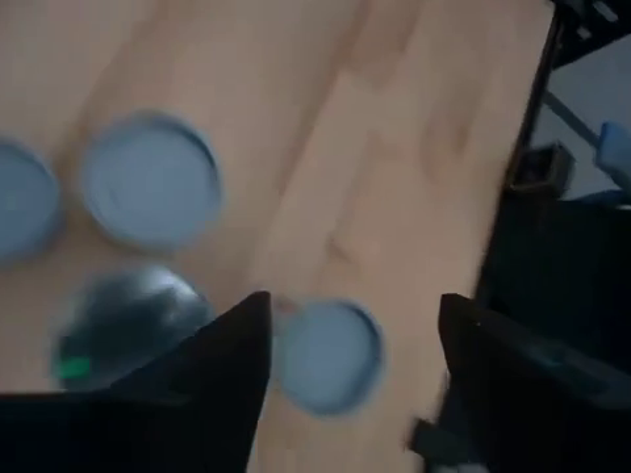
Is the point at (560, 423) nearer to the point the photo was taken from than the point at (212, 329)?
(A) Yes (B) No
Answer: (A) Yes
Work out how far the point at (433, 29) is from the camera's viewpoint.
(A) 7 in (B) 10 in (C) 15 in (D) 23 in
Answer: (C) 15 in
Estimate the distance between the camera and the point at (49, 34).
(A) 19 in (B) 10 in
Answer: (B) 10 in
